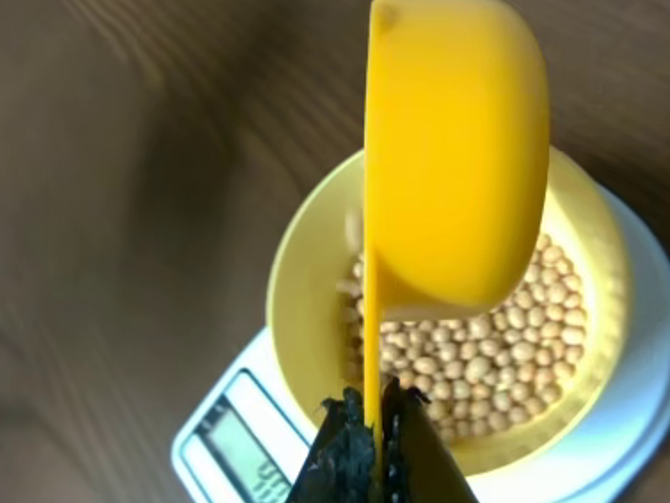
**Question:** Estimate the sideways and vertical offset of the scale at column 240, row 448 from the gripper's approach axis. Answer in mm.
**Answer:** It's 54 mm left and 123 mm down in the gripper's frame.

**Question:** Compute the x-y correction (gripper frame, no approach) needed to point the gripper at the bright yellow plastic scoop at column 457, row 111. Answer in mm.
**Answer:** Shift 16 mm right and 51 mm up.

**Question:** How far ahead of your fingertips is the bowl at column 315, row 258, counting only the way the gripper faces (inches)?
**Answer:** Something like 5.0 in.

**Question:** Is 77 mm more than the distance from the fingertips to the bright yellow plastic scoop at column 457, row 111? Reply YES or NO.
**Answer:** YES

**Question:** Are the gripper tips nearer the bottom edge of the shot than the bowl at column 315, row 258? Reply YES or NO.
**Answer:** YES.

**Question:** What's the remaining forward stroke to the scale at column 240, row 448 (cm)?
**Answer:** Something like 12.7 cm.

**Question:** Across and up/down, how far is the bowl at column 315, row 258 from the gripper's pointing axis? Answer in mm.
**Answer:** The alignment correction needed for the bowl at column 315, row 258 in the end effector's frame is 17 mm left and 27 mm down.

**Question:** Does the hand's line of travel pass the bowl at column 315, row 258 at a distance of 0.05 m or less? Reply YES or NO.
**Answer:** YES

